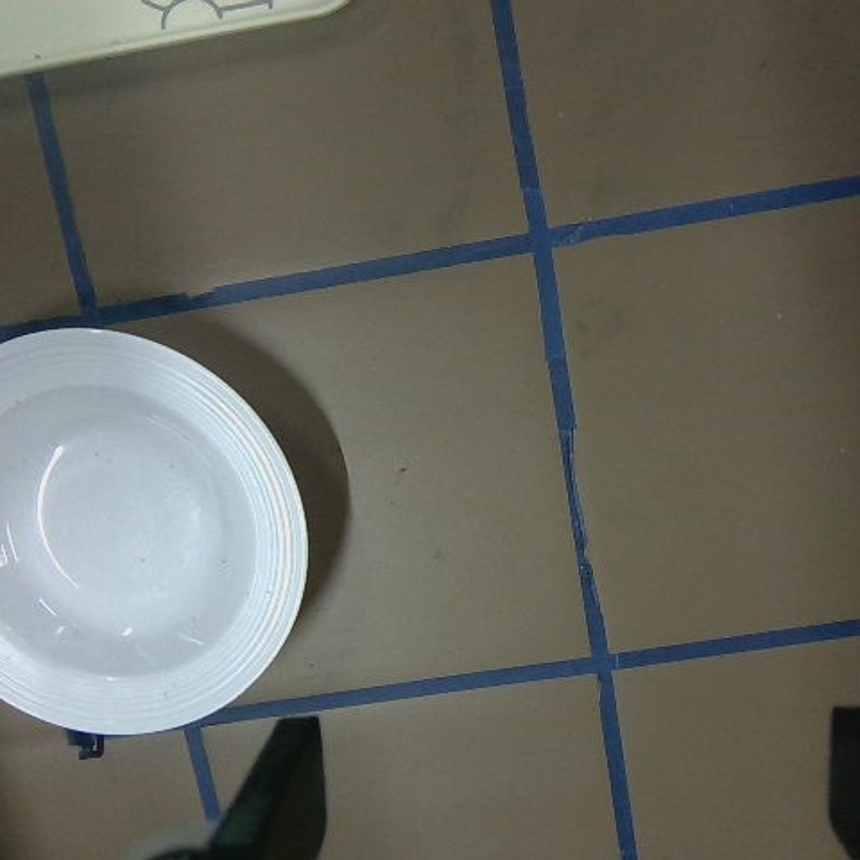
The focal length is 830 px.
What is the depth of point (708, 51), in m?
0.417
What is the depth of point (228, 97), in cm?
42.7
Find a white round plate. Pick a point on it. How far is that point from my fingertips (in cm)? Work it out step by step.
Where the fingertips would meet: at (571, 736), depth ≈ 16.0 cm
White round plate: at (120, 524), depth ≈ 46.4 cm
Ahead = object depth - fingertip depth = 46.4 - 16.0 = 30.4 cm
Right of the fingertips ≈ -23.2 cm
Down from the fingertips ≈ -0.4 cm
Straight-line distance = sqrt(ahead^2 + right^2 + down^2) = sqrt(30.4^2 + (-23.2)^2 + (-0.4)^2) = 38.2 cm
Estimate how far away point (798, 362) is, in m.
0.443
